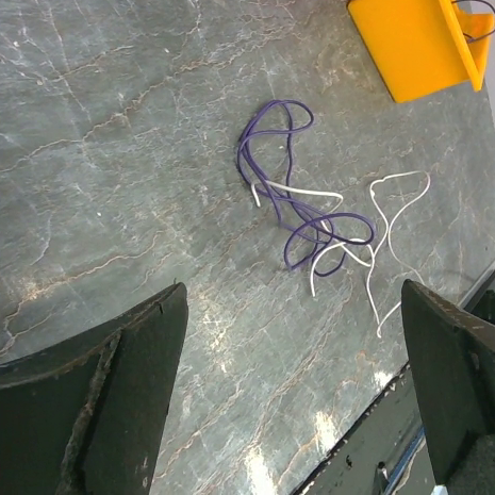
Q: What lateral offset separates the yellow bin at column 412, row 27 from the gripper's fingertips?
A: Looks like 9.7 cm to the right.
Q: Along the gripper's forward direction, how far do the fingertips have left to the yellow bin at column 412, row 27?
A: 27.1 cm or so.
